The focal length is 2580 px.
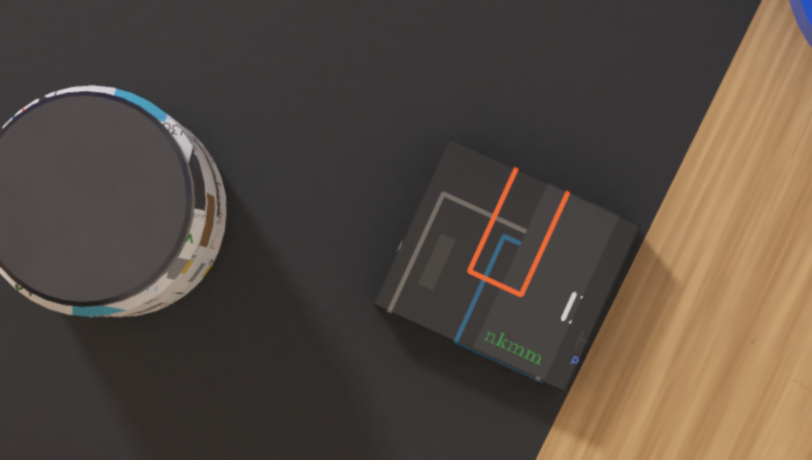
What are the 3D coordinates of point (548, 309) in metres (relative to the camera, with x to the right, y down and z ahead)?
(0.058, 0.032, 1.054)

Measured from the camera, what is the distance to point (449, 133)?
1.086 meters

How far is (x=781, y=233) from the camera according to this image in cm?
108.3

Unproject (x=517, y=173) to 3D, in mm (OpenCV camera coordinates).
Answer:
(46, -23, 1056)

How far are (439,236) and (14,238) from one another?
18.5 centimetres

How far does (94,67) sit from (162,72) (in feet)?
0.095

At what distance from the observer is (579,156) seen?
1085 millimetres

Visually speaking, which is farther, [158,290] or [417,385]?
[417,385]

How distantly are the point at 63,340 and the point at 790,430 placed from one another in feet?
1.009

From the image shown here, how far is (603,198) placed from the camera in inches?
42.68

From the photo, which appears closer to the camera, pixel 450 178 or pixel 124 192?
pixel 124 192

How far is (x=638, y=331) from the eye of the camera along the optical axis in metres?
1.082

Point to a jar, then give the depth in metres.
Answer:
(105, 204), 0.962 metres

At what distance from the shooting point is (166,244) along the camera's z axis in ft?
3.153

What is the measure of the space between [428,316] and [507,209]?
2.15 inches

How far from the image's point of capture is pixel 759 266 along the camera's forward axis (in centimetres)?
108.2

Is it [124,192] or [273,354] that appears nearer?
[124,192]

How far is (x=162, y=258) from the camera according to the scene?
96.1 centimetres
